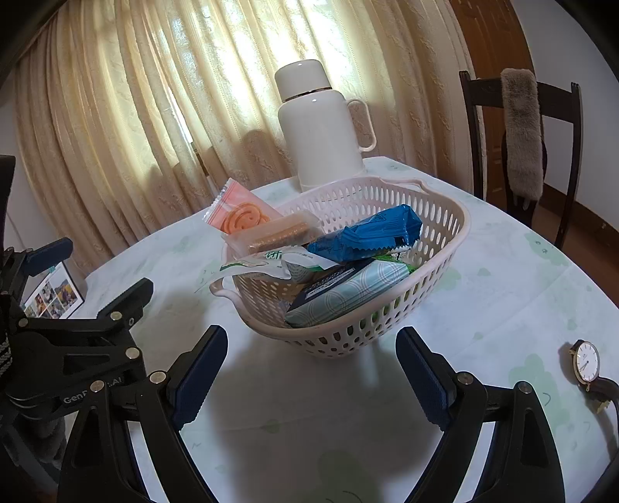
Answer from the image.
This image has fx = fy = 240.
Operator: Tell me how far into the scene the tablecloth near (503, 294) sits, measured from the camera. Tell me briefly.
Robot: Estimated at 0.145 m.
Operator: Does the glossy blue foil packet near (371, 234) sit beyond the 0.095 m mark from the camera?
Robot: Yes.
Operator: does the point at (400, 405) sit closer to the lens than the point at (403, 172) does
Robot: Yes.
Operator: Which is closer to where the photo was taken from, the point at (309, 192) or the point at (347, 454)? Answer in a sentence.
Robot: The point at (347, 454) is closer.
